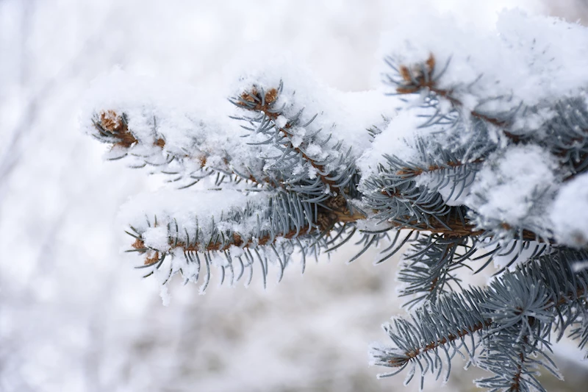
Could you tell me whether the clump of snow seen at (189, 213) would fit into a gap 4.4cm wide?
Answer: yes
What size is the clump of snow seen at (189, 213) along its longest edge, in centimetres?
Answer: 9.9cm
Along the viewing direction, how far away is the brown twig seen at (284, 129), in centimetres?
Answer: 24.8cm
